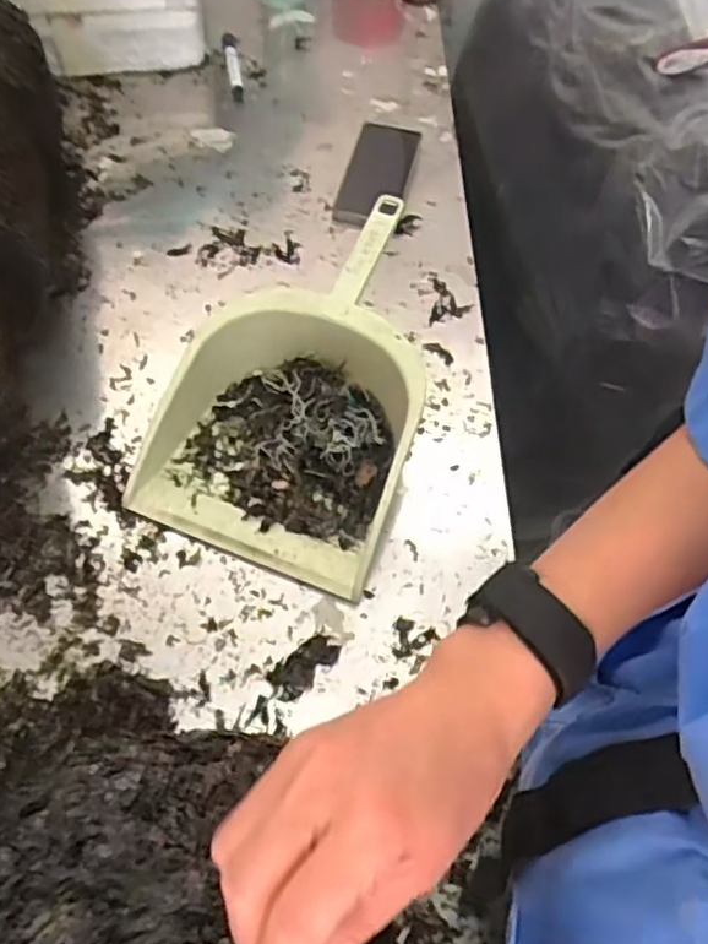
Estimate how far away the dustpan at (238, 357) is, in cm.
66.2
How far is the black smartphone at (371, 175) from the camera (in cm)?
87.2
